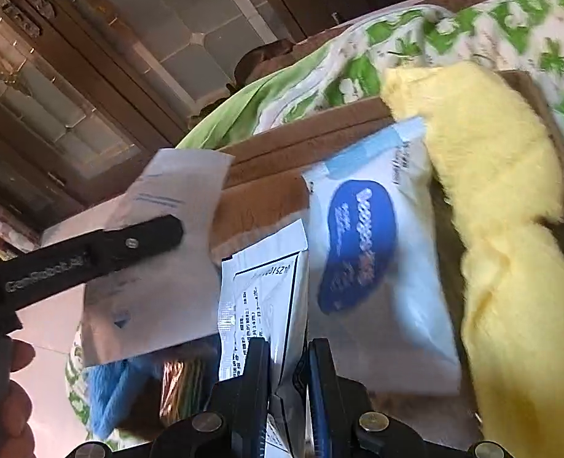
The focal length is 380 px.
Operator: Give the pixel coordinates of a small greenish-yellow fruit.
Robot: no small greenish-yellow fruit in view
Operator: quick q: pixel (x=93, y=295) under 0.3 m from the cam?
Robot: yes
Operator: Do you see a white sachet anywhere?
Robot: yes
